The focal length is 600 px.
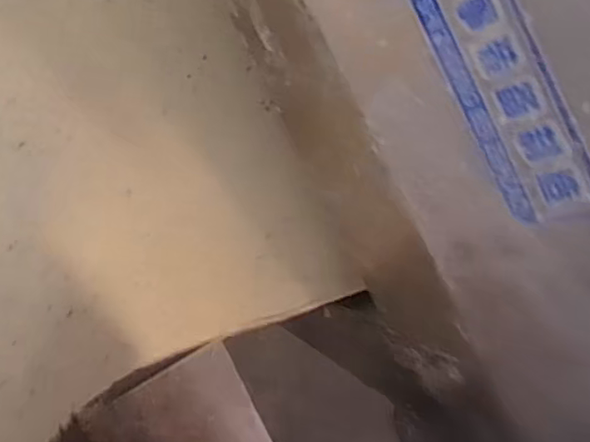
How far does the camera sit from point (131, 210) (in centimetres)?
43.0

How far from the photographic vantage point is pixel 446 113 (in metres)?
0.300

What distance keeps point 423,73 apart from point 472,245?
0.092m

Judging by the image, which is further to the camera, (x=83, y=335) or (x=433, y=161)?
(x=83, y=335)

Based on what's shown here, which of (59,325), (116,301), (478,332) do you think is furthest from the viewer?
(116,301)

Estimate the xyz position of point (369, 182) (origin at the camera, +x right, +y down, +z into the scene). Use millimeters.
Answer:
(41, -23, 356)

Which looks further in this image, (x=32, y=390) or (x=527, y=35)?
(x=32, y=390)

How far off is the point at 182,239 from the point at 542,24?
0.290m

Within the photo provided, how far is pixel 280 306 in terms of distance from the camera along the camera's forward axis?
50.6 cm

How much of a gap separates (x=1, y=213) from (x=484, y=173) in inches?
10.97

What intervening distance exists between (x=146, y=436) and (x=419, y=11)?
47.6 cm

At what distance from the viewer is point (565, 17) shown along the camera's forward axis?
25.4 cm

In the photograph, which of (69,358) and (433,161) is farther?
(69,358)

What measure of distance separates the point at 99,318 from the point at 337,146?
0.208 metres

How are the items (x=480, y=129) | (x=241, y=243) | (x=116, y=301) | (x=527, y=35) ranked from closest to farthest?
(x=527, y=35) < (x=480, y=129) < (x=116, y=301) < (x=241, y=243)

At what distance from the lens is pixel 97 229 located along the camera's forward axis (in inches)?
16.12

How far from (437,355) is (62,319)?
0.799 feet

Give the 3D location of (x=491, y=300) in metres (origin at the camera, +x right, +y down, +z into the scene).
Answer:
(0.098, 0.039, 0.336)

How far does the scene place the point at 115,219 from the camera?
420 mm

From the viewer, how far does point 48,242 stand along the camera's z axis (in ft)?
1.230

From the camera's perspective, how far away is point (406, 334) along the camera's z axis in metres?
0.431

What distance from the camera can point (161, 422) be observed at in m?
0.591

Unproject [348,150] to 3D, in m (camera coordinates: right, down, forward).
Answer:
(0.029, -0.042, 0.360)
